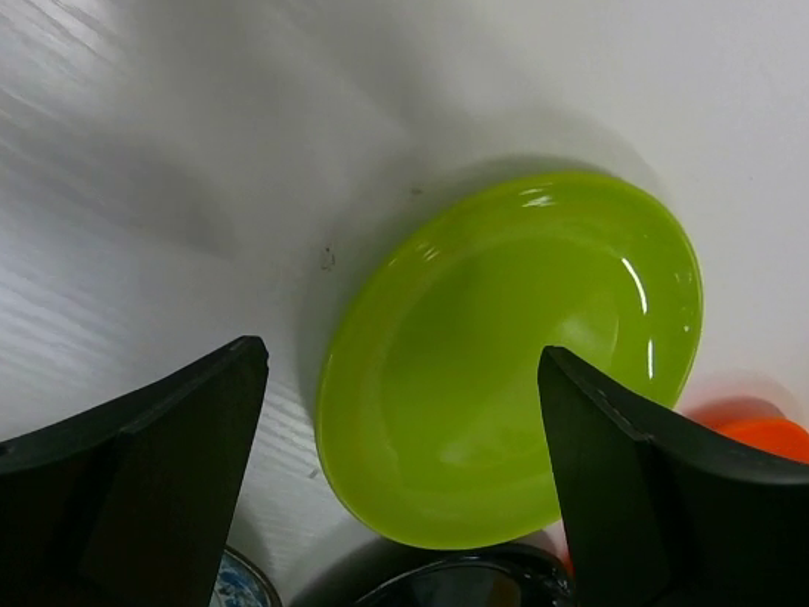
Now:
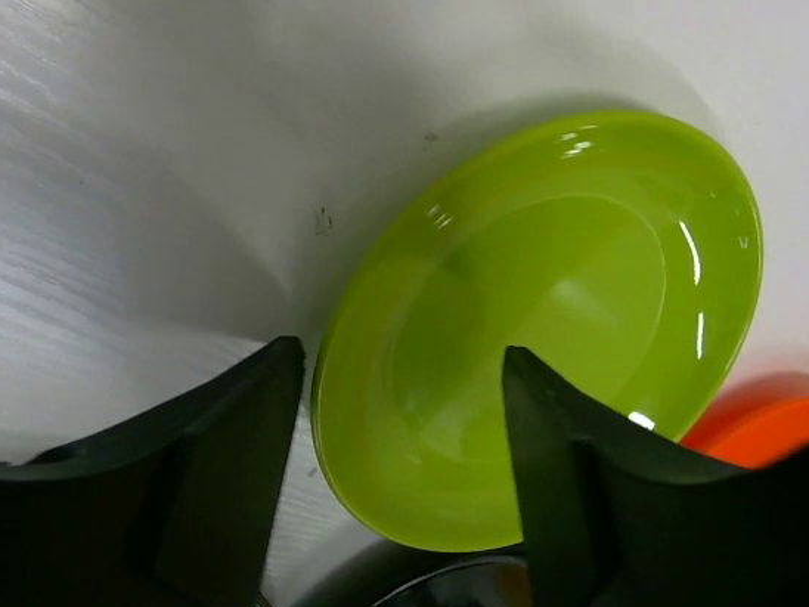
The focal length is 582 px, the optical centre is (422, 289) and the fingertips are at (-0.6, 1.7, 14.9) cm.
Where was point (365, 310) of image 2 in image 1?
[360, 331]
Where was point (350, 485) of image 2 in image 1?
[349, 486]
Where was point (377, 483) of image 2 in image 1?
[369, 482]
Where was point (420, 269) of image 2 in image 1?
[409, 296]
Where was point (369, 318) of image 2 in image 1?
[363, 338]
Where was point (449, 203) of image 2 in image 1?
[435, 240]
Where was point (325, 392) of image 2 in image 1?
[326, 402]
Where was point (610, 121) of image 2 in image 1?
[562, 180]
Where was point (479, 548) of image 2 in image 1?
[463, 547]
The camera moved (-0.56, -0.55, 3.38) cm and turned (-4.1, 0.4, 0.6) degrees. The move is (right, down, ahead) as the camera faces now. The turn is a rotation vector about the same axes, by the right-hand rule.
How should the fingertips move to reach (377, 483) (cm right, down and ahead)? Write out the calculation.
Same point in image 1: (369, 482)
Lens distortion: small
With the camera's turn undone = (369, 482) rotated by (4.1, -0.4, -0.6) degrees = (368, 437)
Disparity in y = 437 - 483 = -46 px
Pixels from centre = 437 - 289 = 148 px
Depth = (focal length · move down - pixels from centre · move ahead) / disparity = (582 · (-0.55) - 148 · 3.38) / (-46) = (-320.1 - 500.24) / (-46) = -820.34 / (-46) = 17.8 cm
Right of the camera = (x - centre x) · depth / focal length = (377 - 422) · 17.8 / 582 = -1.4 cm
Down from the camera = (y - centre y) · depth / focal length = (483 - 289) · 17.8 / 582 = 5.9 cm
From the fingertips = (right, down, depth) - fingertips = (-1.4, 5.9, 17.8) - (-0.6, 1.7, 14.9) = (-0.8, 4.2, 2.9) cm
Between the fingers? no
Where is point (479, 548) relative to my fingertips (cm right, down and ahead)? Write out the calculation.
Same point in image 1: (463, 547)
Lens distortion: small
With the camera's turn undone = (463, 547) rotated by (4.1, -0.4, -0.6) degrees = (460, 498)
Disparity in y = 498 - 548 = -50 px
Pixels from centre = 498 - 289 = 209 px
Depth = (focal length · move down - pixels from centre · move ahead) / disparity = (582 · (-0.55) - 209 · 3.38) / (-50) = (-320.1 - 706.42) / (-50) = -1026.52 / (-50) = 20.5 cm
Right of the camera = (x - centre x) · depth / focal length = (479 - 422) · 20.5 / 582 = 2.0 cm
Down from the camera = (y - centre y) · depth / focal length = (548 - 289) · 20.5 / 582 = 9.1 cm
From the fingertips = (right, down, depth) - fingertips = (2.0, 9.1, 20.5) - (-0.6, 1.7, 14.9) = (2.6, 7.4, 5.6) cm
Between the fingers? no
